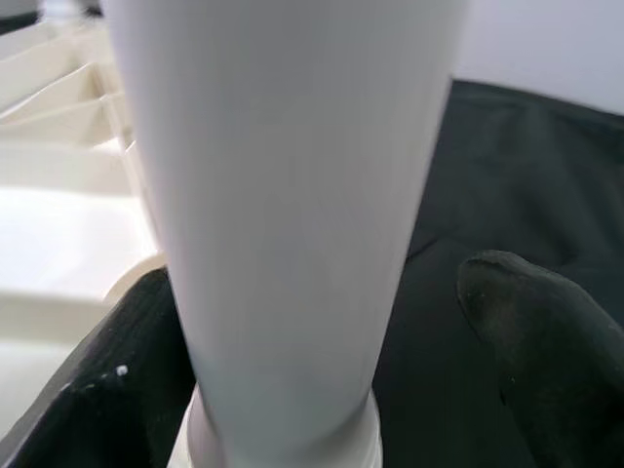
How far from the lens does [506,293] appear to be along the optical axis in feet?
0.26

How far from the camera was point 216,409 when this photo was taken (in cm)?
7.2

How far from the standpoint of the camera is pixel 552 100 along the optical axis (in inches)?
14.47

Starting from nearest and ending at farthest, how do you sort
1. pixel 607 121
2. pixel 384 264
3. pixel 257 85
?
pixel 257 85
pixel 384 264
pixel 607 121

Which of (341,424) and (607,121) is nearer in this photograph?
(341,424)

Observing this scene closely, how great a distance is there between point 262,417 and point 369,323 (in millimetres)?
25

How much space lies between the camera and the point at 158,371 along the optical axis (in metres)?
0.06

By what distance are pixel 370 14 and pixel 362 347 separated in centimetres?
4.9

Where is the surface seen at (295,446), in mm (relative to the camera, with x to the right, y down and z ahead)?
(-3, 39, 71)

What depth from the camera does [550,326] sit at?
68mm

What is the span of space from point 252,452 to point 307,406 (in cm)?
1.8

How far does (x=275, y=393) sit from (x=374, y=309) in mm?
21

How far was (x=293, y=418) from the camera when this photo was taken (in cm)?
6.6

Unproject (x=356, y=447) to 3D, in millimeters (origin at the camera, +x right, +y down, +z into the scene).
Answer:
(9, 45, 81)

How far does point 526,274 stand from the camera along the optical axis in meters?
0.07

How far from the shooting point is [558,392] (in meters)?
0.07

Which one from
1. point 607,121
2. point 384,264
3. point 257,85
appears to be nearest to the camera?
point 257,85

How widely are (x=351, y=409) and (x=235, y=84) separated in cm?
6.0

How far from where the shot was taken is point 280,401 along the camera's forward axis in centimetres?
6.4

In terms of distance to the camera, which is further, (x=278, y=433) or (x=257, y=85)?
(x=278, y=433)

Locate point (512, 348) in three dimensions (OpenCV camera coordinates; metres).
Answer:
(0.038, 0.023, 0.074)

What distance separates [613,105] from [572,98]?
0.03 meters

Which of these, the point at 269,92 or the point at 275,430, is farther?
the point at 275,430
